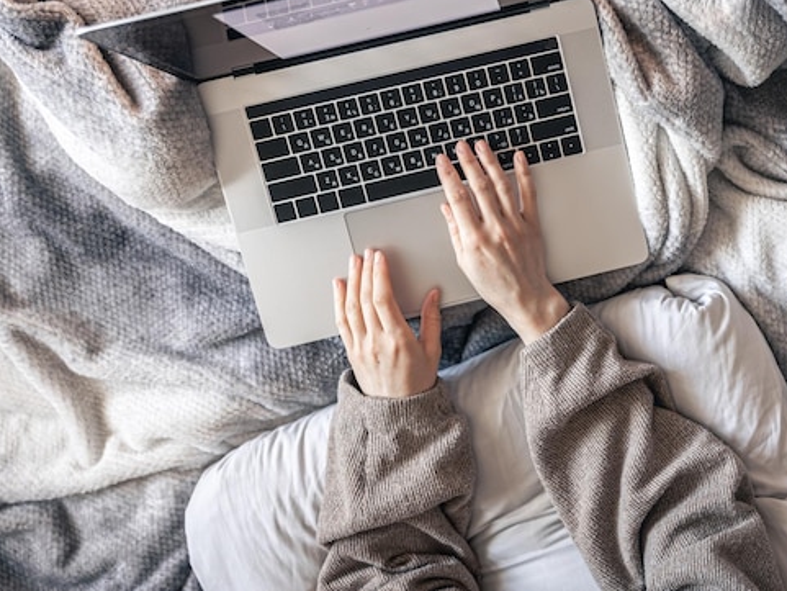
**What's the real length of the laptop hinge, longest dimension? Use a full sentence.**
The longest measurement of the laptop hinge is around 26 cm.

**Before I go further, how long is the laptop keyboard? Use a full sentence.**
The actual length of the laptop keyboard is close to 25 cm.

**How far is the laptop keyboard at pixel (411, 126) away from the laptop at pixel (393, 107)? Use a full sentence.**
The segment joining the laptop keyboard at pixel (411, 126) and the laptop at pixel (393, 107) has a length of 2 cm.

